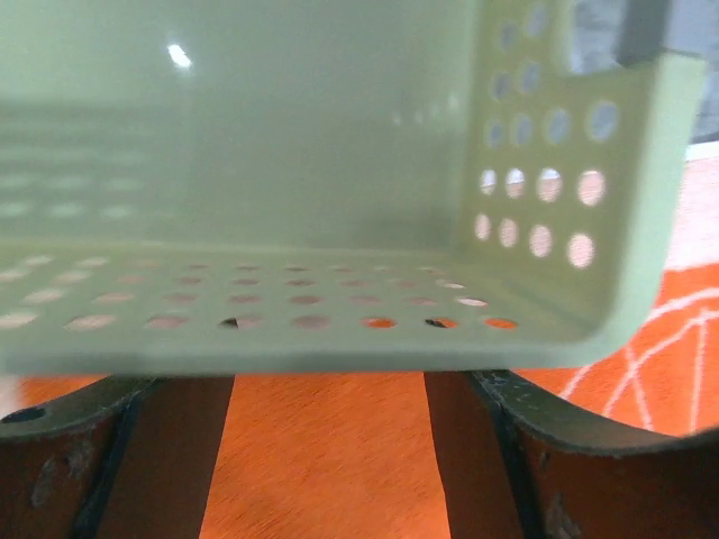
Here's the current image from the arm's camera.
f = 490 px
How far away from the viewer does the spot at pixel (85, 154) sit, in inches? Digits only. 6.3
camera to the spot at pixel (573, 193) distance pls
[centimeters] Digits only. 13.1
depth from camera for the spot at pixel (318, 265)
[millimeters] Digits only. 168
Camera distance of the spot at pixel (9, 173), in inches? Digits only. 6.2
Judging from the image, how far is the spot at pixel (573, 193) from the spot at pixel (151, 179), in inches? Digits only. 5.3
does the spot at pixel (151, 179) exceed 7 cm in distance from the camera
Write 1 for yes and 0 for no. 1
